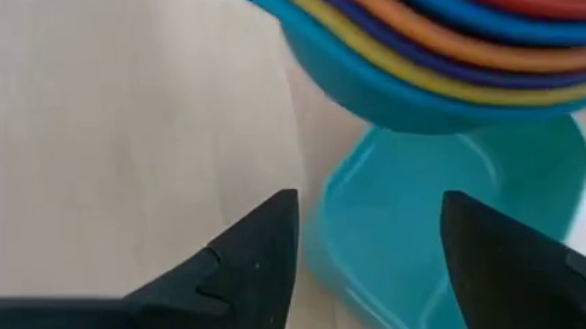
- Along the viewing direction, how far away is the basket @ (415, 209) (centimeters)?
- 25.5 centimeters
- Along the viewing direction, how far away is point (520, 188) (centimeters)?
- 25.7 centimeters
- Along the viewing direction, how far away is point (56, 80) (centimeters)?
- 22.0 centimeters
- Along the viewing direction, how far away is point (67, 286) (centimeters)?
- 19.5 centimeters
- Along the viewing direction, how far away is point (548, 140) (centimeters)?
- 23.9 centimeters
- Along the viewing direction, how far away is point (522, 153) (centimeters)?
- 25.7 centimeters
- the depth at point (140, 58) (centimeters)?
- 23.6 centimeters
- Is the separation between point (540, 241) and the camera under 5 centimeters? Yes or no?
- No
